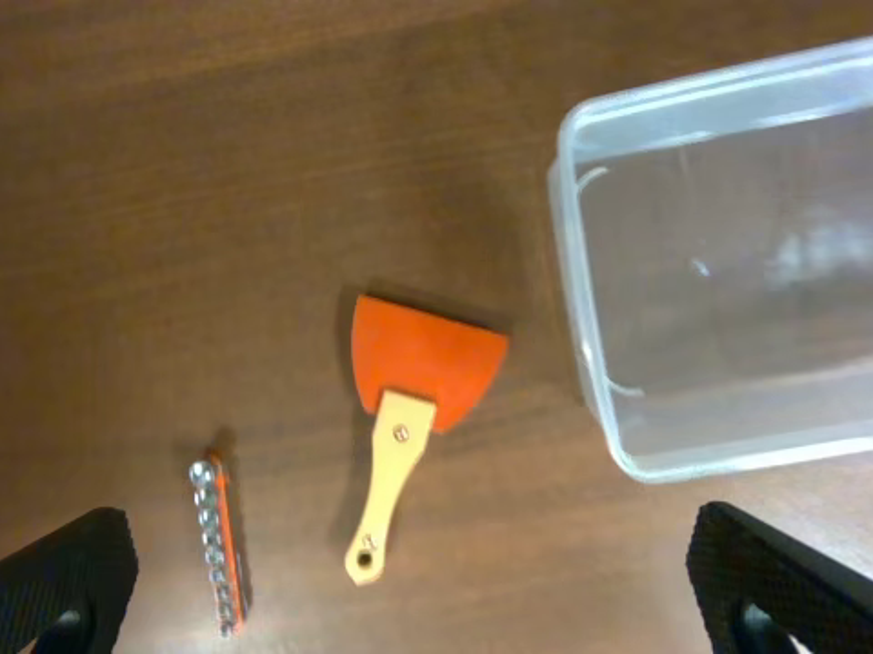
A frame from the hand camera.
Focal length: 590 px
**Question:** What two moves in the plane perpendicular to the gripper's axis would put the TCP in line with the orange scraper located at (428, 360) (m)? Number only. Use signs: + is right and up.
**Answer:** (0.007, -0.111)

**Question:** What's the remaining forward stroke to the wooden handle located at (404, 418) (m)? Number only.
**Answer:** 0.240

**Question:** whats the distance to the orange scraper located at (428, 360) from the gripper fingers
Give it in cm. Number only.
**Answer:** 27.9

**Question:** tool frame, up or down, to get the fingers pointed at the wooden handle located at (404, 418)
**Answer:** down

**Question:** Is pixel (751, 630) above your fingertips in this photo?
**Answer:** no

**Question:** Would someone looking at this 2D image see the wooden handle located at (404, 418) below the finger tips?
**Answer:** no

